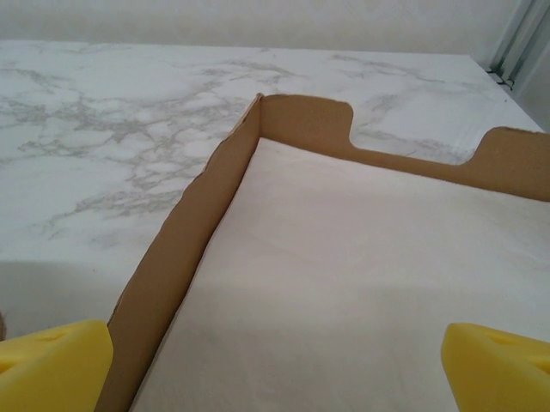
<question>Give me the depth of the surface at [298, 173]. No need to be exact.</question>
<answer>Around 0.24 m.</answer>
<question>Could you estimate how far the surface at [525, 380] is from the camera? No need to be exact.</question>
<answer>It's 0.06 m away.</answer>
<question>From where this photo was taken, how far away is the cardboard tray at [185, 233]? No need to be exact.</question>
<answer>That's 0.16 m.</answer>
